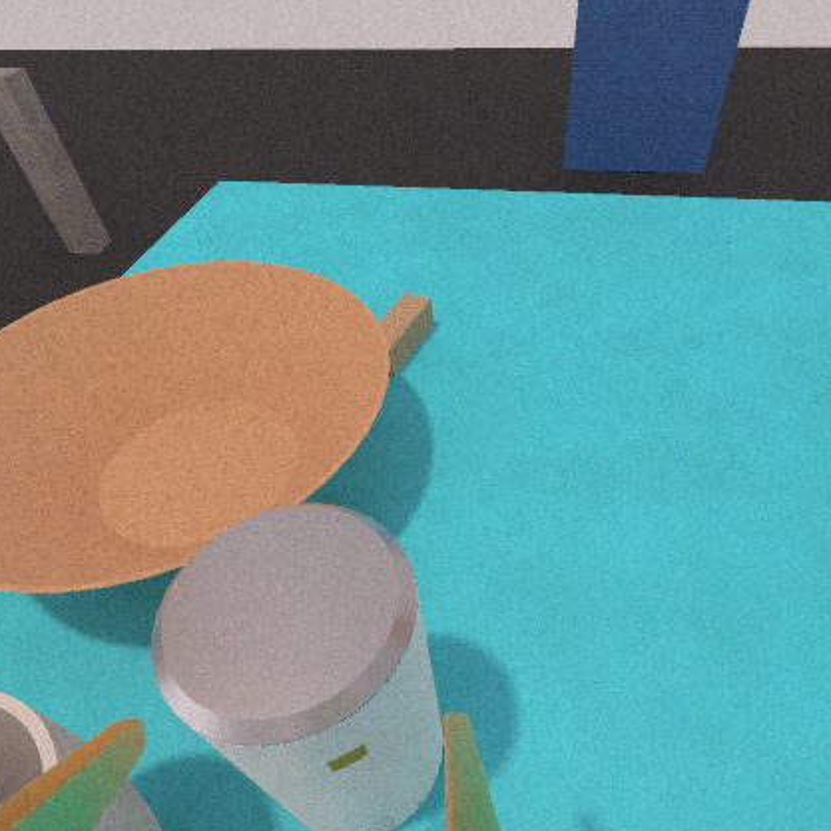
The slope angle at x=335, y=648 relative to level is 0 deg.
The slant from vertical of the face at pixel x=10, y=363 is 43 deg.
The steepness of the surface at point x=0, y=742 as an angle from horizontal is 87 deg.
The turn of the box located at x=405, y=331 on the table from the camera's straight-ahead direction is 31 deg.
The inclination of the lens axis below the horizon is 43 deg.
